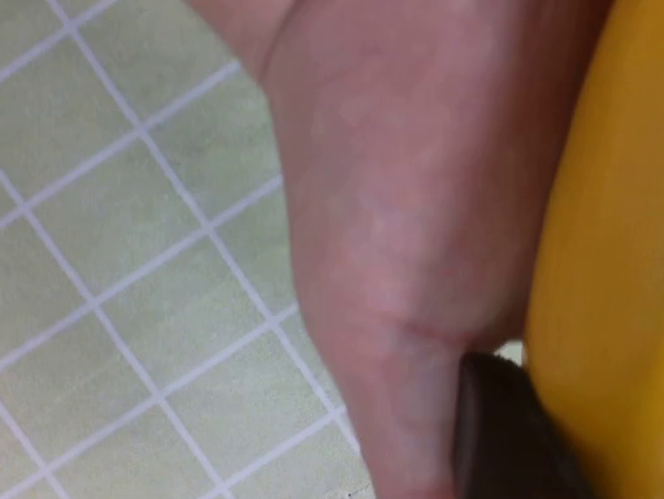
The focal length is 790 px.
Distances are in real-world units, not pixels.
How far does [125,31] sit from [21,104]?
44mm

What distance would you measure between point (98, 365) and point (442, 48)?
0.712 feet

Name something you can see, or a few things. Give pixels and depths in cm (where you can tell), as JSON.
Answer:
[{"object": "palm", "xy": [412, 170], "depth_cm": 9.7}, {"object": "banana", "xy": [646, 196]}]

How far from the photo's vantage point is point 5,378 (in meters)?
0.279

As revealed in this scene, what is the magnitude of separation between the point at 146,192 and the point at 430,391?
7.49 inches

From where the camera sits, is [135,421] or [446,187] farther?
[135,421]

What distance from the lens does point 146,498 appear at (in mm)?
281

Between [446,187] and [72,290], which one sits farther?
[72,290]

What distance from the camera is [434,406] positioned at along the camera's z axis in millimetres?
104

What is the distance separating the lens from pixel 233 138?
10.69 inches

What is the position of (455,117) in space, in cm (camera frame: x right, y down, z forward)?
(1.5, -1.6, 9.6)

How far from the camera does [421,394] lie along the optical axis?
0.104m

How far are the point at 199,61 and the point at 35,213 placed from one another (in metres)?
0.077

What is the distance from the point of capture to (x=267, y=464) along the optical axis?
280mm

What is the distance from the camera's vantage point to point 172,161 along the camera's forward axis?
0.272 metres

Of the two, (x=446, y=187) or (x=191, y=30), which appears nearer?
(x=446, y=187)

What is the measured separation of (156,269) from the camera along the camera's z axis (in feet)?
0.903

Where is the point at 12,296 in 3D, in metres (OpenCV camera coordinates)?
(-0.112, 0.017, 0.277)
